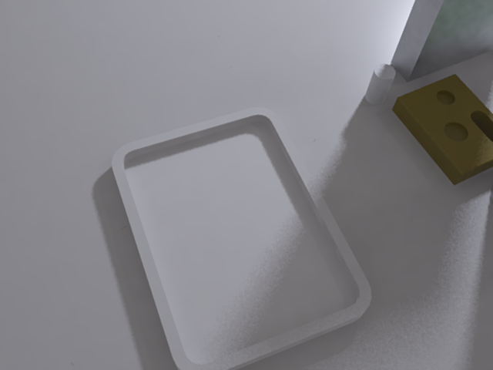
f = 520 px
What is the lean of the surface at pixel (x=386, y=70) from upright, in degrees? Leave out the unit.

90

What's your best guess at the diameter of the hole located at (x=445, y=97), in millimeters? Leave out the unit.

16

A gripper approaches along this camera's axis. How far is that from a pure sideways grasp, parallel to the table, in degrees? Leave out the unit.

59

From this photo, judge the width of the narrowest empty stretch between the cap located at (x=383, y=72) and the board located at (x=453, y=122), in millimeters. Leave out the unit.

10

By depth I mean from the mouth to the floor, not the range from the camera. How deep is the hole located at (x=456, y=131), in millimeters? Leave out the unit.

3

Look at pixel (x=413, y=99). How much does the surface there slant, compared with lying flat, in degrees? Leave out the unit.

0

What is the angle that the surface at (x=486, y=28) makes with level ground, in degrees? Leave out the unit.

90

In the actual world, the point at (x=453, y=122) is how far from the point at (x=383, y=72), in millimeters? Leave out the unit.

69

